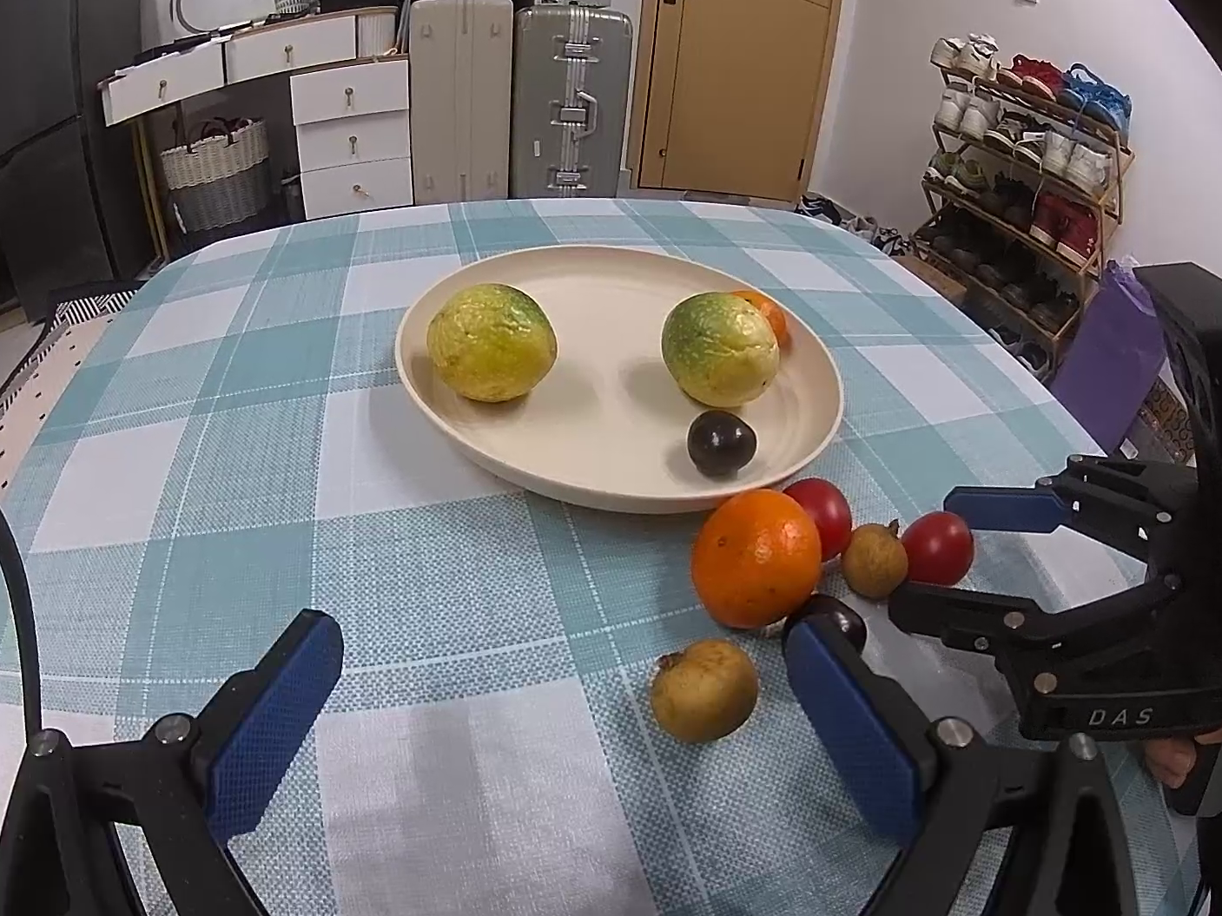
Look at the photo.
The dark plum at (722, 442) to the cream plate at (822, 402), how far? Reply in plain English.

It's about 7.5 cm.

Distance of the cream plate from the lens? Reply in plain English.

Somewhere near 24.9 cm.

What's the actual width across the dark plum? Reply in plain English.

2.9 cm or so.

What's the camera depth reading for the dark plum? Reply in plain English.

Depth: 21.9 cm.

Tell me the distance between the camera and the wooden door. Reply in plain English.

The depth is 177.1 cm.

